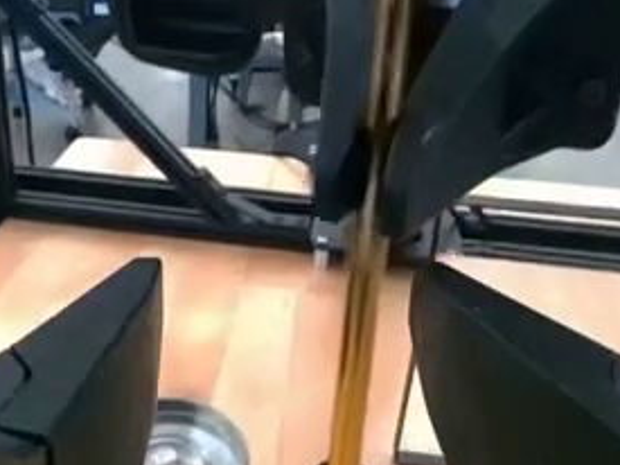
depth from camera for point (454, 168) about 122mm
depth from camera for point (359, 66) about 121mm
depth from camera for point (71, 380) about 67mm
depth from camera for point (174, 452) about 333mm
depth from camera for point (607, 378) about 75mm
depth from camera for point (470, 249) about 646mm
